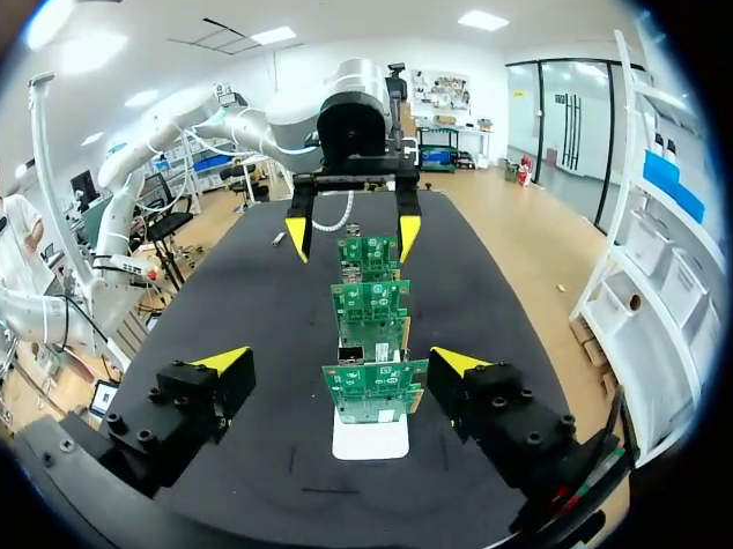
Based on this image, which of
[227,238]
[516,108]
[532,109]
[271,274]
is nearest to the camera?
[271,274]

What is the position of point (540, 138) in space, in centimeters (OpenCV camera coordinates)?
(284.9, -213.0, 270.8)

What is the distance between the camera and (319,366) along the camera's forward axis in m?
0.297

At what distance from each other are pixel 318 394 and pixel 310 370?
38 millimetres

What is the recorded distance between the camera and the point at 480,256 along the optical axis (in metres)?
0.469

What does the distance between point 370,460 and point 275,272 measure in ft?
1.251

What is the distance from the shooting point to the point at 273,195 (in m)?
2.358

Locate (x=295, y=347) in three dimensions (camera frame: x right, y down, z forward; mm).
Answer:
(-99, 103, 323)

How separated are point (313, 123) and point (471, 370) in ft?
1.281

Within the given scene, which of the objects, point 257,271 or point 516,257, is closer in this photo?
point 257,271

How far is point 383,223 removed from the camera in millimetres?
598

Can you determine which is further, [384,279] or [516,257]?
[516,257]

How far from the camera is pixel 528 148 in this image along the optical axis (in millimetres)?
3072

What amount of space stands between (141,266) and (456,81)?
14.513 ft

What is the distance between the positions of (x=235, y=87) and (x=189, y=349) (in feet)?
14.633

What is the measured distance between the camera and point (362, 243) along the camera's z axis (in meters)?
0.259

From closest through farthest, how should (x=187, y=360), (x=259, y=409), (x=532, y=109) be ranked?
(x=259, y=409) → (x=187, y=360) → (x=532, y=109)

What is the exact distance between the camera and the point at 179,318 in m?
0.363

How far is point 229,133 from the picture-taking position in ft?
1.461

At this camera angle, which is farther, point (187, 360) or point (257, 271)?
point (257, 271)

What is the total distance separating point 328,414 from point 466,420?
8.69 inches

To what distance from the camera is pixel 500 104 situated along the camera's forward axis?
9.863ft

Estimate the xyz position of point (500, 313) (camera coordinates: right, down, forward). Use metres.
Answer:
(0.214, 0.064, 0.345)
